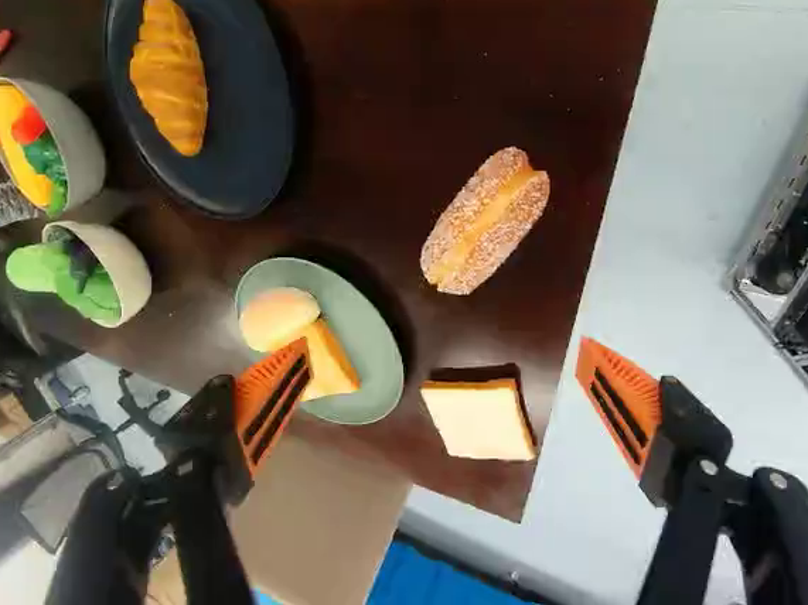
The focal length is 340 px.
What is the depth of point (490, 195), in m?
0.24
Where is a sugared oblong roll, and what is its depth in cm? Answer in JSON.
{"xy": [486, 222], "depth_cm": 24.5}
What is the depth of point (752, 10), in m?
0.64
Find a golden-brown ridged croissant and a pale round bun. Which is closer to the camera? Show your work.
Golden-brown ridged croissant: at (170, 75), depth ≈ 30.9 cm
Pale round bun: at (278, 317), depth ≈ 37.4 cm
Compare the depths: 30.9 < 37.4
Closer to the camera: golden-brown ridged croissant
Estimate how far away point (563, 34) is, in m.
0.23
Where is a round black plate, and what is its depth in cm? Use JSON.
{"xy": [245, 139], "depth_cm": 34.8}
